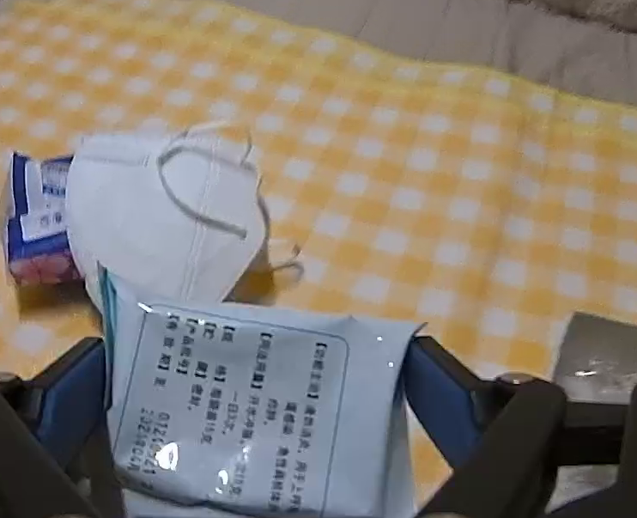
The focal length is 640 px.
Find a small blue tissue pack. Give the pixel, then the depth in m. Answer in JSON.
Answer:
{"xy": [35, 220], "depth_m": 0.330}

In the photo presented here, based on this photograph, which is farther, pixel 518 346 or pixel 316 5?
pixel 316 5

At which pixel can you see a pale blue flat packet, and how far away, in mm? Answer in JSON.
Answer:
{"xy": [250, 411], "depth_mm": 124}

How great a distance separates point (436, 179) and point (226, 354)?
1.075ft

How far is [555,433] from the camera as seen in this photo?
0.081m

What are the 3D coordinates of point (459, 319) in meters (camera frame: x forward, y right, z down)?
(0.356, 0.080, 0.035)

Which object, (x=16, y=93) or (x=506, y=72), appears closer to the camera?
(x=16, y=93)

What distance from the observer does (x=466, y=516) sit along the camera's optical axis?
0.063 meters

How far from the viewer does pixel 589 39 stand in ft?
1.831

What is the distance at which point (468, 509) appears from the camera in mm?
65

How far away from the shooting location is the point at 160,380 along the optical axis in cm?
12.5

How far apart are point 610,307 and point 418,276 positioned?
0.393 ft

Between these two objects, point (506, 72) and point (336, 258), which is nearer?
point (336, 258)

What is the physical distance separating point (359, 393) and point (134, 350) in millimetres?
46

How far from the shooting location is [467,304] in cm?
36.3

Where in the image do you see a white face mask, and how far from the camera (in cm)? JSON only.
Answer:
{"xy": [171, 220], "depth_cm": 33.5}

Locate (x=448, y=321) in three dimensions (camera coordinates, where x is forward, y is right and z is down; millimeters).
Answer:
(354, 73, 36)

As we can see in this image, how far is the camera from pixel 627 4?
0.554 metres

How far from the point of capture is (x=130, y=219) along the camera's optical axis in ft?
1.079

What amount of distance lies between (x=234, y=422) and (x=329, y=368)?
0.021 metres
